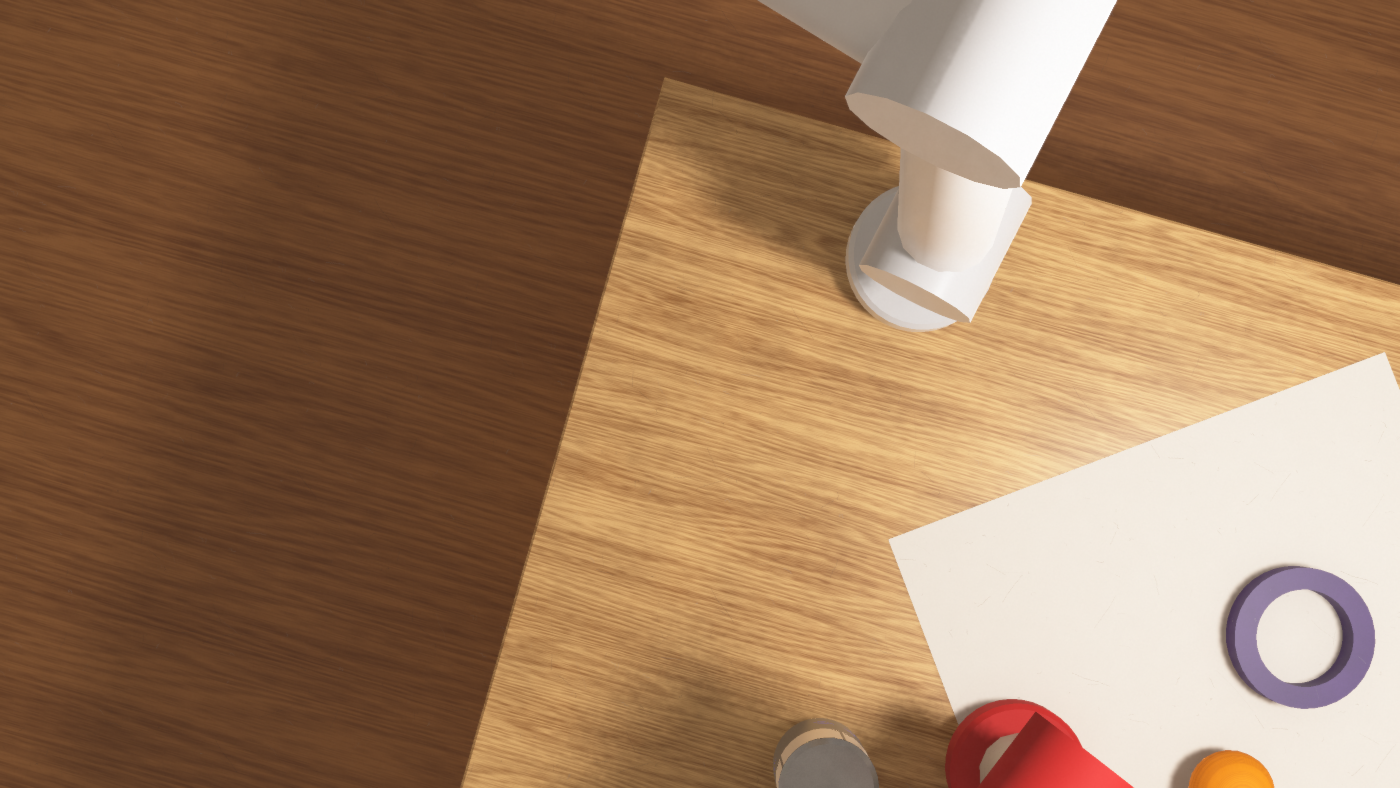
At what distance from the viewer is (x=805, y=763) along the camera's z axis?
1.31 meters

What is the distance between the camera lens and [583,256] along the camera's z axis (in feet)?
6.93

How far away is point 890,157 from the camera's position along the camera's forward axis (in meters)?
1.44

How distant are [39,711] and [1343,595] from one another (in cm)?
146.5

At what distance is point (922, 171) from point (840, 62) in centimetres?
119.9

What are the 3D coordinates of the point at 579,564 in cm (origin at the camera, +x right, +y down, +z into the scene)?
(-9.6, 13.6, 143.0)

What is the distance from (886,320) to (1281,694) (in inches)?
16.73

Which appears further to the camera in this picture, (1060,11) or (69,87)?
(69,87)

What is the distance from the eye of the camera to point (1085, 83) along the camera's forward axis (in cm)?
212.1

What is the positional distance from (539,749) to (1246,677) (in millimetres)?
559

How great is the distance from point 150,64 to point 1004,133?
1585mm

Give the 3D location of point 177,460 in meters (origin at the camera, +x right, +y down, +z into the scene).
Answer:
(-0.613, 0.078, 2.104)

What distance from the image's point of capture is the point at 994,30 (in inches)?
30.17

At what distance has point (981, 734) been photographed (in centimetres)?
138.9

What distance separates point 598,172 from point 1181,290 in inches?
34.08

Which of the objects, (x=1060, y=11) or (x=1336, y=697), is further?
(x=1336, y=697)

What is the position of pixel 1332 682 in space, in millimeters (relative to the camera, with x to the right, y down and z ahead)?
(494, 226, 1401)

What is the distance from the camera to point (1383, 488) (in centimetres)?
143.1

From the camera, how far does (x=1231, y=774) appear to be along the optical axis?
4.488 feet

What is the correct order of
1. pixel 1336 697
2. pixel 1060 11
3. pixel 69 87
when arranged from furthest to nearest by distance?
pixel 69 87
pixel 1336 697
pixel 1060 11

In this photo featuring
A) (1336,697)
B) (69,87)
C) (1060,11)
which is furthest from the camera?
(69,87)

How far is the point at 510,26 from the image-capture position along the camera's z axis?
6.968 feet
